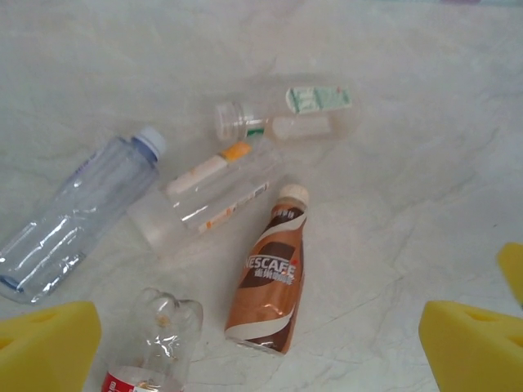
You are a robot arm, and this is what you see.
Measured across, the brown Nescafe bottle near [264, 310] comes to 52 millimetres.
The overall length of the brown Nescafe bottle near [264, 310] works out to 163 millimetres.
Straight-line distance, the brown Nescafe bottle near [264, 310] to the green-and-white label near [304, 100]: 215 millimetres.
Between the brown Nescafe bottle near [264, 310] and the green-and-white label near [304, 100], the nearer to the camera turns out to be the brown Nescafe bottle.
